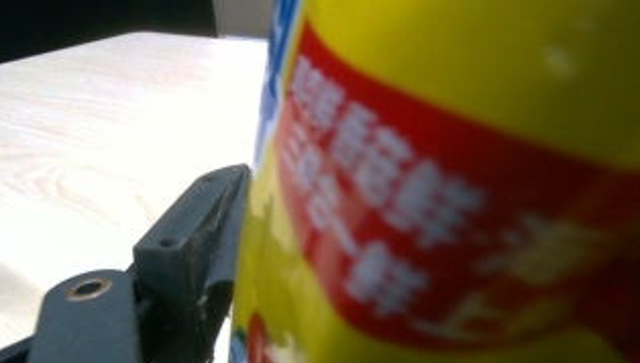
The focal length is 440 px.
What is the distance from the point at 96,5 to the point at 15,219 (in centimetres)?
63.8

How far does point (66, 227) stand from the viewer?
9.83 inches

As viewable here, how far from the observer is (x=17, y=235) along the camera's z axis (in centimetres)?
24.5

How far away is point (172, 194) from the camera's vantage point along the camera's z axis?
0.897ft

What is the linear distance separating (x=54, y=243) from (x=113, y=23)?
2.228 feet

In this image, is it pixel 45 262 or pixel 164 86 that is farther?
pixel 164 86

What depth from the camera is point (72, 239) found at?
0.239m

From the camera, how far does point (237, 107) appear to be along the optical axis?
40.2 cm

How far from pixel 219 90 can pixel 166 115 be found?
72 millimetres

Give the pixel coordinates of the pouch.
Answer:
(528, 172)

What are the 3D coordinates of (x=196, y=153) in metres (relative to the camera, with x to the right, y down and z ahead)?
(-0.087, -0.020, 0.321)

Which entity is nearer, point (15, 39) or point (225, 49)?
point (225, 49)

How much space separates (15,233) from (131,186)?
2.50 inches

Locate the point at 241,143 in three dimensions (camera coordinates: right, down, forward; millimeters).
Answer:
(-58, -28, 334)

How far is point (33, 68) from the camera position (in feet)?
1.806

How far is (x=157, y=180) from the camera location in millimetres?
290

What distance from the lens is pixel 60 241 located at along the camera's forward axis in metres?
0.238
